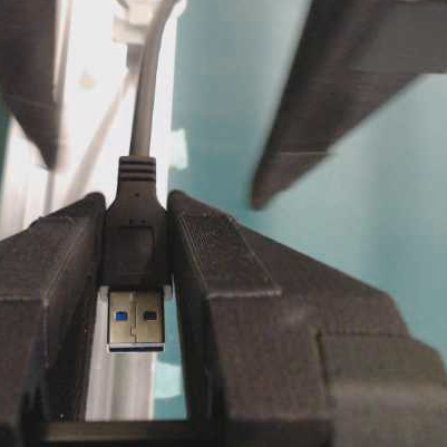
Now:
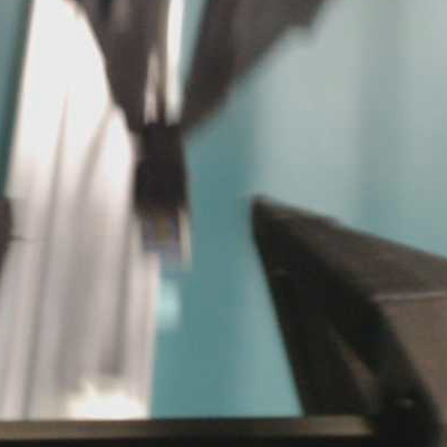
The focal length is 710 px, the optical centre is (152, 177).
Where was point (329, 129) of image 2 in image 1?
[342, 203]
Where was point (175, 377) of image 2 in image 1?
out of view
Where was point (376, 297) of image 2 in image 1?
on the gripper
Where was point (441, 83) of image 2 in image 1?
out of view
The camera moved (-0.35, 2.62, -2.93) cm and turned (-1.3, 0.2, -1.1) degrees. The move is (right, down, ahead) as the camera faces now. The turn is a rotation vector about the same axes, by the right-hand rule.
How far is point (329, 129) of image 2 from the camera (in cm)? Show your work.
In image 1: (342, 203)
Lens distortion: small
Corrected for the turn = (342, 203) rotated by (1.3, -0.2, 1.1) degrees = (339, 190)
Shift in y = 190 - 129 = 61 px
Pixels from centre = 190 - 177 = 13 px
Depth = (focal length * move down - pixels from centre * move ahead) / shift = (710 * 2.62 - 13 * (-2.93)) / 61 = (1860.2 - (-38.09)) / 61 = 1898.29 / 61 = 31.1 cm
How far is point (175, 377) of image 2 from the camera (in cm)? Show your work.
In image 1: out of view, so can't triangulate
Depth ~ 27.7 cm
